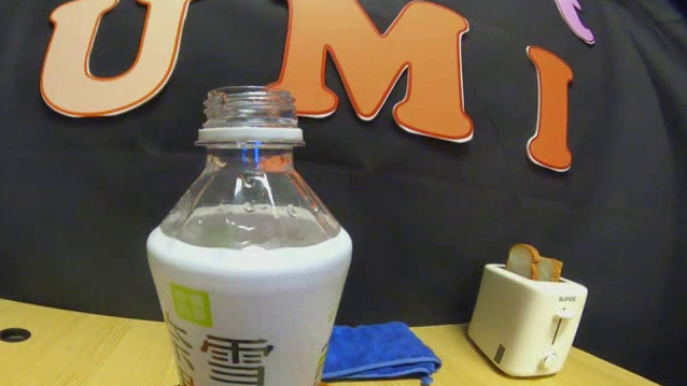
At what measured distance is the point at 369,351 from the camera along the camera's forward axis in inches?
16.74

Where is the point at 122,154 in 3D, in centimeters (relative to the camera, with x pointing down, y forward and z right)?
(-7.5, 42.0, -31.1)

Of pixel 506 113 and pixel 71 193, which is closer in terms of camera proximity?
pixel 71 193

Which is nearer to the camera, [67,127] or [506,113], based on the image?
[67,127]

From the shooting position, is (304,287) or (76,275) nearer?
(304,287)

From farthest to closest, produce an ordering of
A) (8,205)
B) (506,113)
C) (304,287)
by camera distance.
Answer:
(506,113)
(8,205)
(304,287)

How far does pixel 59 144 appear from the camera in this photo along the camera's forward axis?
0.389 m

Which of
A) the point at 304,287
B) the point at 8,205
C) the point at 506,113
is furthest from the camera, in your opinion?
the point at 506,113

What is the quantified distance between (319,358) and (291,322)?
0.026m

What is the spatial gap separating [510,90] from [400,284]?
1.521ft

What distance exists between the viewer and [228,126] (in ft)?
0.277

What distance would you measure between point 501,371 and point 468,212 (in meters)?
0.300

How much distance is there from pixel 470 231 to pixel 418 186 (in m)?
0.136

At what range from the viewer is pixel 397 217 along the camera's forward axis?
1.800ft

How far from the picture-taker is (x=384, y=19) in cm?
52.2

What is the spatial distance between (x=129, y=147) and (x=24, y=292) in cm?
36.4

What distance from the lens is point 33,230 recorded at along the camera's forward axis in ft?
1.249

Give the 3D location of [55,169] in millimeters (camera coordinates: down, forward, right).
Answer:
(-60, 388, -426)

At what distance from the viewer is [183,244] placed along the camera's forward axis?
72mm

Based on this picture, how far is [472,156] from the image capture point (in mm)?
580

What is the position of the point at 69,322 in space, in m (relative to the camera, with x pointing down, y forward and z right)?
(0.220, 0.367, -0.411)

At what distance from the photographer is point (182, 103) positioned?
1.450 ft

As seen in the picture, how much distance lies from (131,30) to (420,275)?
2.212ft
